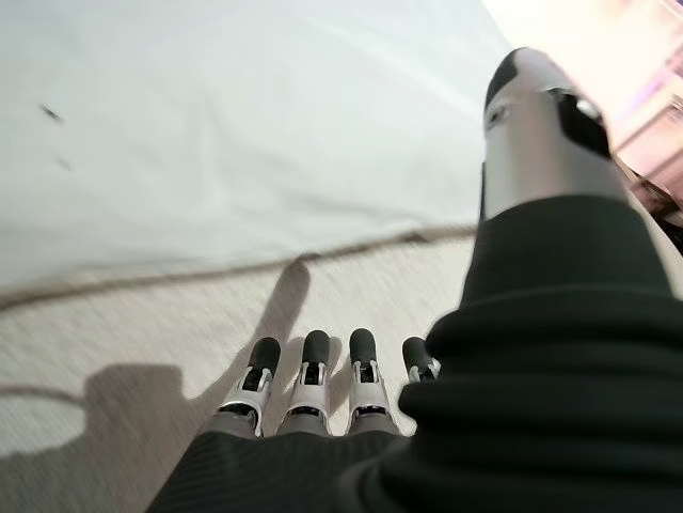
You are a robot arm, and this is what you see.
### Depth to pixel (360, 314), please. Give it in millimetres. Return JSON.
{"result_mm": 203}

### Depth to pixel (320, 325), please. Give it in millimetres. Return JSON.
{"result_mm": 192}

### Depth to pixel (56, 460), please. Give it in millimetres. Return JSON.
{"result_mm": 147}

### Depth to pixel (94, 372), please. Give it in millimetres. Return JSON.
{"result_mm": 155}

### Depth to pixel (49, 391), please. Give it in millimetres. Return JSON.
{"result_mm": 149}

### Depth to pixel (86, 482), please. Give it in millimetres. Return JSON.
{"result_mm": 149}

